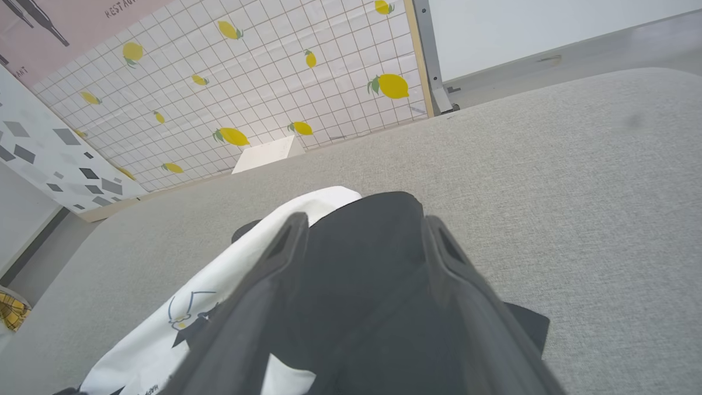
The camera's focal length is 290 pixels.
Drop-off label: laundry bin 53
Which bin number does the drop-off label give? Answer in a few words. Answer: Bin 53
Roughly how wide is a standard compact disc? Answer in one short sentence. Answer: A standard compact disc is about 12 centimetres across.
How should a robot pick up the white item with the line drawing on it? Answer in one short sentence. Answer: Pinch a loose fold gently and lift slowly so that it doesn't snag or stretch.
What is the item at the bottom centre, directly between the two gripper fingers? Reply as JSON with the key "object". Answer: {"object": "dark grey cloth"}
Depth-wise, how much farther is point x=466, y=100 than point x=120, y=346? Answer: approximately 754 mm
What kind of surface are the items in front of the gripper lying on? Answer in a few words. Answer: A light grey, fabric-like surface
